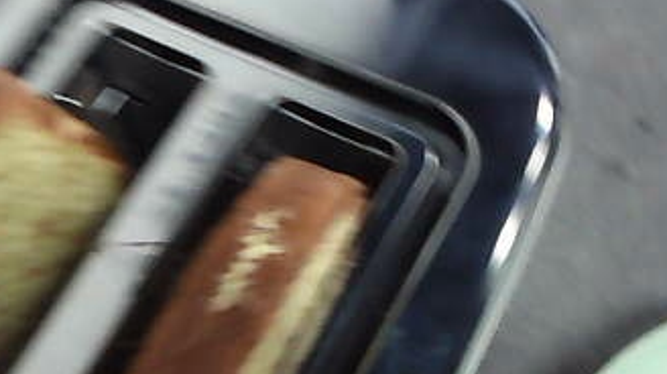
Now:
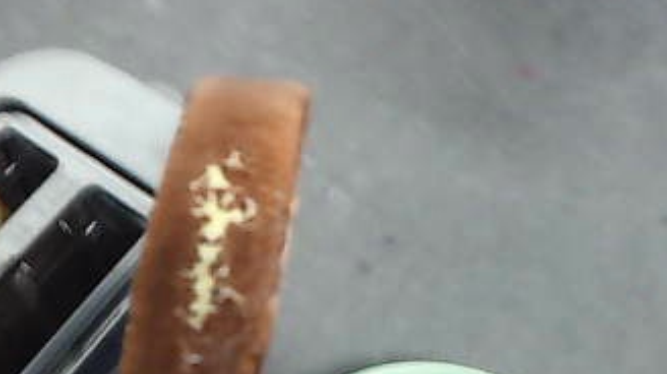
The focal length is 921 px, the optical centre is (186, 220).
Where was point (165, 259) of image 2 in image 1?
moved
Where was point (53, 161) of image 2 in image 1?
[193, 67]
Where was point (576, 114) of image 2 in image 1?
out of view
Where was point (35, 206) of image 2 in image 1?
[178, 150]
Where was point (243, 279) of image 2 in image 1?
moved
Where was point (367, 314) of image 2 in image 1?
[635, 241]
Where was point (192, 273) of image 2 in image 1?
moved
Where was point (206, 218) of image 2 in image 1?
moved
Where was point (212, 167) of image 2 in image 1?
moved
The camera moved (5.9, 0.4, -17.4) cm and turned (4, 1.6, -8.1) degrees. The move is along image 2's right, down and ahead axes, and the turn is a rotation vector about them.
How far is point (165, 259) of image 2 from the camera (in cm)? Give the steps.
In image 1: it moved, so can't triangulate
Depth by eye ≈ 9.8 cm
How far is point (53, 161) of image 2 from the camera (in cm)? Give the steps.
In image 1: (193, 67)
Lens distortion: small
With the camera's turn undone = (193, 67) rotated by (-4, -1.6, 8.1) degrees = (184, 133)
Disparity in x = 184 - 53 = 131 px
Pixels from centre = 184 - 186 = -2 px
Depth = (focal length * move right - pixels from centre * move ahead) / disparity = (921 * 5.9 - (-2) * (-17.4)) / 131 = (5433.9 - 34.8) / 131 = 5399.1 / 131 = 41.2 cm
